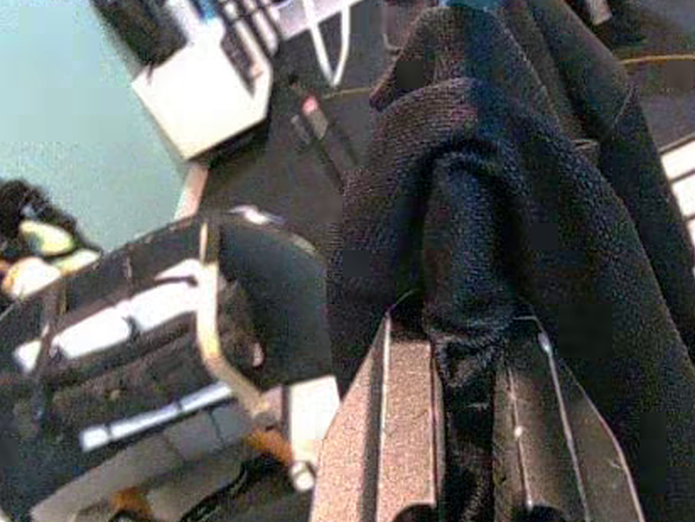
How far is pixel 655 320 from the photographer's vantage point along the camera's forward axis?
0.097 meters

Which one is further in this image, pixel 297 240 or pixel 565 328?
pixel 297 240

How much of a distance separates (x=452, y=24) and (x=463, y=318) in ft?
0.141

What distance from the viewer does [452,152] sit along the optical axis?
8.8 centimetres

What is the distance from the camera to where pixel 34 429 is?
0.646 metres

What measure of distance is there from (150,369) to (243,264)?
4.79 inches

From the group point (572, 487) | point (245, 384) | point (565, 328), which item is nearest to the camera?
point (572, 487)

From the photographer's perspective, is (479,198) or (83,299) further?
(83,299)

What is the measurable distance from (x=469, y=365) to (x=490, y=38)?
0.046m

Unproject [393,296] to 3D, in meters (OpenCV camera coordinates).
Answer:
(0.007, 0.005, 0.100)

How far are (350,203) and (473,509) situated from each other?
0.046 m

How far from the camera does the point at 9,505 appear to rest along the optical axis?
70.6 centimetres

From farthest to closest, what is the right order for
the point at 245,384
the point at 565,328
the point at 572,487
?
the point at 245,384 → the point at 565,328 → the point at 572,487

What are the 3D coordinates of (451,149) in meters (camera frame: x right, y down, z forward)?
(0.014, -0.015, 0.088)

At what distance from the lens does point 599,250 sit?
3.55 inches

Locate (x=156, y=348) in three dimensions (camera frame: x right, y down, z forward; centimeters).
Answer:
(-16.7, 7.6, 61.4)

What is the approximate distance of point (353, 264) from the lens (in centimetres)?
10.2

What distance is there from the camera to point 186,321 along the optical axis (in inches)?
23.97

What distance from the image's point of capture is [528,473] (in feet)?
0.227

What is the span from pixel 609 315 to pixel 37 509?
76.9 cm

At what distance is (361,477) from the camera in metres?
0.071

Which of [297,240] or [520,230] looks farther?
[297,240]

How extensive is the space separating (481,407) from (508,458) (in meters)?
0.012
